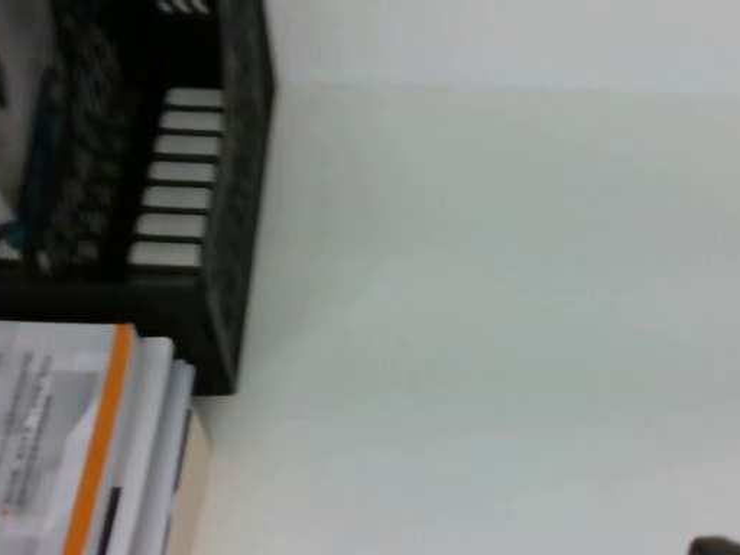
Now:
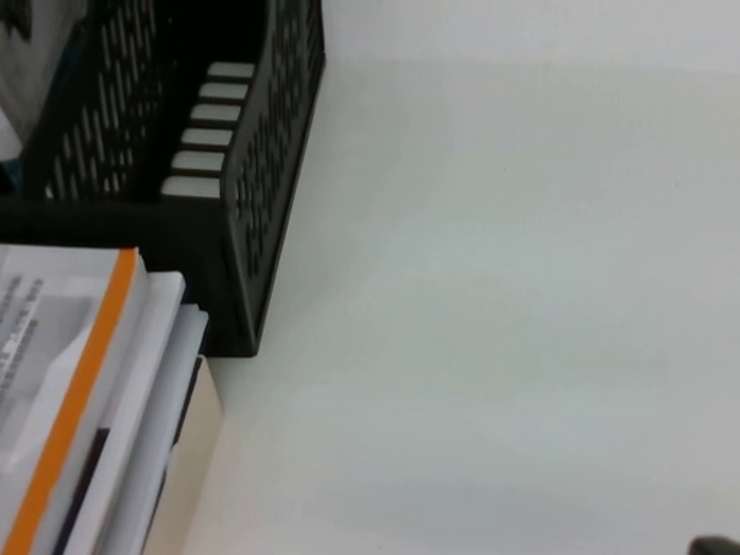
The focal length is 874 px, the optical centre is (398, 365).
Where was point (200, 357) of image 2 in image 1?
[190, 408]
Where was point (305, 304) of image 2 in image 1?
[274, 339]
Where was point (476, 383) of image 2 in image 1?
[426, 409]
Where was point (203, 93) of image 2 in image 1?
[164, 126]
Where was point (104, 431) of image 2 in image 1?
[117, 489]
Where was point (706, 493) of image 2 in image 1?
[618, 500]
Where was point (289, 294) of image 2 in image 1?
[259, 330]
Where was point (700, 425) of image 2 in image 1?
[614, 440]
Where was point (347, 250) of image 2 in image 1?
[308, 285]
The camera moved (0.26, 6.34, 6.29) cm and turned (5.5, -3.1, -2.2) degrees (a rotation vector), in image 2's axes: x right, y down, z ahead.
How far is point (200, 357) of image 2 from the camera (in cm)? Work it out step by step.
In image 1: (190, 408)
Lens distortion: small
Without the rotation = (190, 408) rotated by (-5.5, 3.1, 2.2) degrees = (235, 485)
Parallax in y = 485 - 357 = 128 px
Pixels from centre = 485 - 365 = 120 px
Depth = (focal length * move down - pixels from centre * move ahead) / parallax = (874 * 6.34 - 120 * 6.29) / 128 = (5541.16 - 754.8) / 128 = 4786.36 / 128 = 37.4 cm
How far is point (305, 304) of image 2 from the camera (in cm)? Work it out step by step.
In image 1: (274, 339)
Lens distortion: small
Without the rotation = (274, 339) rotated by (-5.5, 3.1, 2.2) degrees = (321, 419)
Parallax in y = 419 - 304 = 115 px
Pixels from centre = 419 - 365 = 54 px
Depth = (focal length * move down - pixels from centre * move ahead) / parallax = (874 * 6.34 - 54 * 6.29) / 115 = (5541.16 - 339.66) / 115 = 5201.5 / 115 = 45.2 cm
